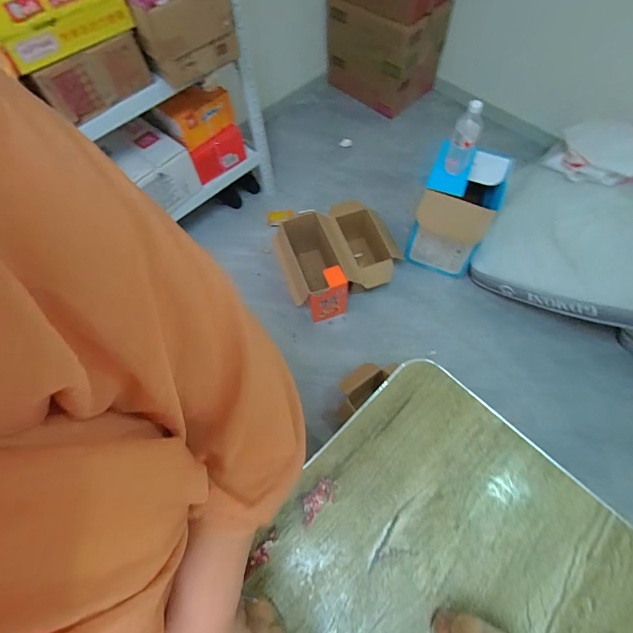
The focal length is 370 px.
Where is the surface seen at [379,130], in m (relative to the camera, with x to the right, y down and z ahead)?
(0.288, -0.844, 1.694)

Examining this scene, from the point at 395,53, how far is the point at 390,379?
147.7 cm

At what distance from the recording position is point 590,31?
1.501m

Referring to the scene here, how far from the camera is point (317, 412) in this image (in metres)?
1.290

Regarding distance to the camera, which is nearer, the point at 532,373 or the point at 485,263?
the point at 532,373

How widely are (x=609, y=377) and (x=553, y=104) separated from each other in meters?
1.338

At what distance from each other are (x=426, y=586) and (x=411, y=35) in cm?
171.6

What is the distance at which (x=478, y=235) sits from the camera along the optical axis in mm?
1183

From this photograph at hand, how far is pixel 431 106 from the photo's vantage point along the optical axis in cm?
167.4

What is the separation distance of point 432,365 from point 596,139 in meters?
1.299

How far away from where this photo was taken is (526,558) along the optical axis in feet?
1.613

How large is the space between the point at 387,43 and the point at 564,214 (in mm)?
941

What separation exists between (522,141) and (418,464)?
4.947ft

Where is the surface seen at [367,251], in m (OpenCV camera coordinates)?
(0.197, -0.252, 1.454)

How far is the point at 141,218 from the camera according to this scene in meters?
0.162

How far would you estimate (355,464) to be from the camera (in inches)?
22.13

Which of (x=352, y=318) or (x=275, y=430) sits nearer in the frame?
(x=275, y=430)

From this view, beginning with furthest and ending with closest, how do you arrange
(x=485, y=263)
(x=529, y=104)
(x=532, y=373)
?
(x=529, y=104)
(x=485, y=263)
(x=532, y=373)

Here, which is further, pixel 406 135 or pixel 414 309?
pixel 406 135

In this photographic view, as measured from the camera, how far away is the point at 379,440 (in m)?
0.566

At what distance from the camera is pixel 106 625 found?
0.569ft

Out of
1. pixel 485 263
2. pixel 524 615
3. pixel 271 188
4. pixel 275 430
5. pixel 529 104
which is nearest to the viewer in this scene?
pixel 275 430

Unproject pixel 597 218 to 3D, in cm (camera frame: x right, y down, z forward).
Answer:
(93.3, -32.6, 123.8)
